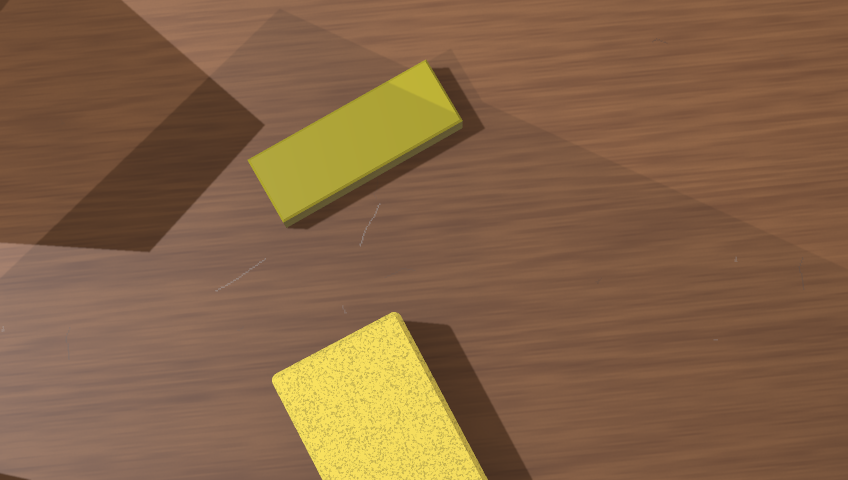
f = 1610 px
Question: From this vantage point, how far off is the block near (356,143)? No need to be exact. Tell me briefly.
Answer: The block near (356,143) appears at a camera distance of 66cm.

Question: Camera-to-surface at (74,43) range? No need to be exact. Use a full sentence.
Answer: Judging by eye, the surface at (74,43) is 68cm from the camera.

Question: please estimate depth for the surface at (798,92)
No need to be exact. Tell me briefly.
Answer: Measured from the camera, the surface at (798,92) is 67cm away.

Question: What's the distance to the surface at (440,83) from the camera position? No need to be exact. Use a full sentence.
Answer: The distance between the lens and the surface at (440,83) is 66cm.

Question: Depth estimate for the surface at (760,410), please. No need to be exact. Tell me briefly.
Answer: Measured from the camera, the surface at (760,410) is 65cm away.

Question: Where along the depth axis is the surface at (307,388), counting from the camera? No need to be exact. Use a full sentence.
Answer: The estimated depth of the surface at (307,388) from the camera is 62cm.

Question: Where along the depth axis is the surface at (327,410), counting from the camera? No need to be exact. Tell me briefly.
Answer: Measured from the camera, the surface at (327,410) is 62cm away.

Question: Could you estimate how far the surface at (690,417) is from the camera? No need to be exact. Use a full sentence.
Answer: The distance from the camera to the surface at (690,417) is 65cm.

